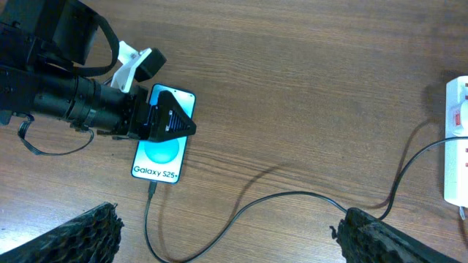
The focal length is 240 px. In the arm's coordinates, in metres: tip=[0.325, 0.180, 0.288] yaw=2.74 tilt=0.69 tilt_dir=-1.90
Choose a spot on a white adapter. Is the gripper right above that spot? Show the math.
White adapter: pixel (455, 189)
Where the gripper would land: (243, 199)
Error right in the picture ≈ 0.315 m
Error up in the picture ≈ 0.015 m
Picture right, in the arm's axes = (cos(yaw), sin(yaw)) = (cos(2.74), sin(2.74)) = (-0.920, 0.391)
Picture up, in the arm's axes = (-sin(yaw), cos(yaw)) = (-0.391, -0.920)
Move = error right · picture right + error up · picture up = 0.315 · (-0.920, 0.391) + 0.015 · (-0.391, -0.920) = (-0.296, 0.109) m
Goal = tip + move = (0.325, 0.180) + (-0.296, 0.109) = (0.029, 0.289) m
Length of the move = √((-0.296)² + 0.109²) = 0.315 m
Lined up (within 0.02 m)? 0.315 ≥ 0.02, so no
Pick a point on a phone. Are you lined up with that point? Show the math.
Phone: pixel (158, 160)
Where the gripper would land: (243, 199)
Error right in the picture ≈ -0.140 m
Error up in the picture ≈ 0.061 m
Picture right, in the arm's axes = (cos(yaw), sin(yaw)) = (cos(2.74), sin(2.74)) = (-0.920, 0.391)
Picture up, in the arm's axes = (-sin(yaw), cos(yaw)) = (-0.391, -0.920)
Move = error right · picture right + error up · picture up = -0.140 · (-0.920, 0.391) + 0.061 · (-0.391, -0.920) = (0.105, -0.111) m
Goal = tip + move = (0.325, 0.180) + (0.105, -0.111) = (0.430, 0.069) m
Length of the move = √(0.105² + (-0.111)²) = 0.153 m
Lined up (within 0.02 m)? 0.153 ≥ 0.02, so no
